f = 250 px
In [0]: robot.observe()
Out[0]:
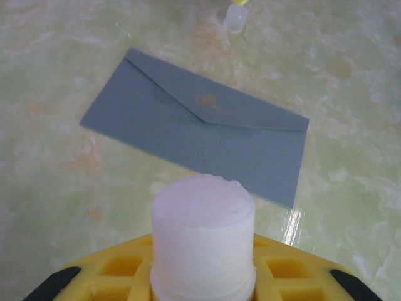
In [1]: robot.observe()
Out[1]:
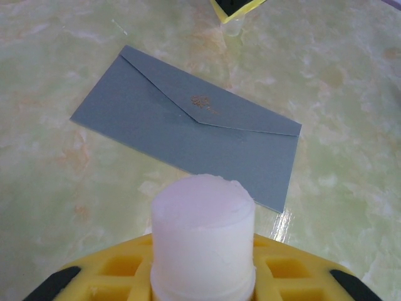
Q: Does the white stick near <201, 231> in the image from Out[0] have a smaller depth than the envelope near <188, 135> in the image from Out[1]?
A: Yes.
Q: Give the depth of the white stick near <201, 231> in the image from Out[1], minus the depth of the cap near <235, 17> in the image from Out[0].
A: -25.9 centimetres.
